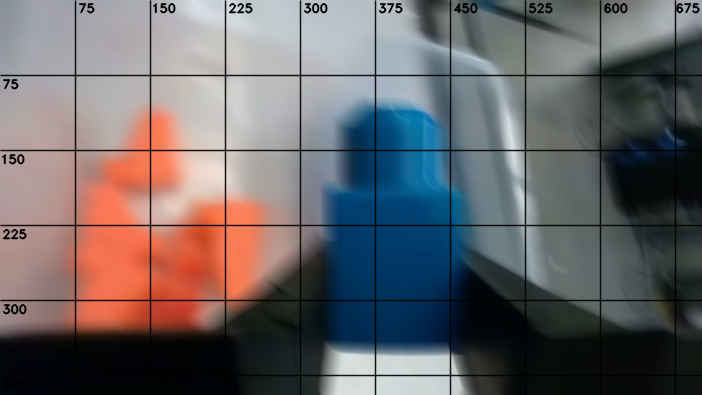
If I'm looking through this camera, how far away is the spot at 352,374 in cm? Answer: roughly 38.7cm
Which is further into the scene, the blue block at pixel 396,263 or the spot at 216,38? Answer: the spot at 216,38
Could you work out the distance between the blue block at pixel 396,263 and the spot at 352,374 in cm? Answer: roughly 35.2cm
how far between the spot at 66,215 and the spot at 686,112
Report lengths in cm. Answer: roughly 340.4cm
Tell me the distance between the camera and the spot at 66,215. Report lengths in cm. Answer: roughly 29.8cm
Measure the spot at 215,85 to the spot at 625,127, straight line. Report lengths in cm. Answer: roughly 331.5cm
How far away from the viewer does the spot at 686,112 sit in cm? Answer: roughly 244.5cm
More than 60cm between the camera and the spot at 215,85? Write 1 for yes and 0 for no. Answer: 0
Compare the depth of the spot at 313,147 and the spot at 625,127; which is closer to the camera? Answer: the spot at 313,147
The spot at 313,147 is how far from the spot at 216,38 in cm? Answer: roughly 16.2cm
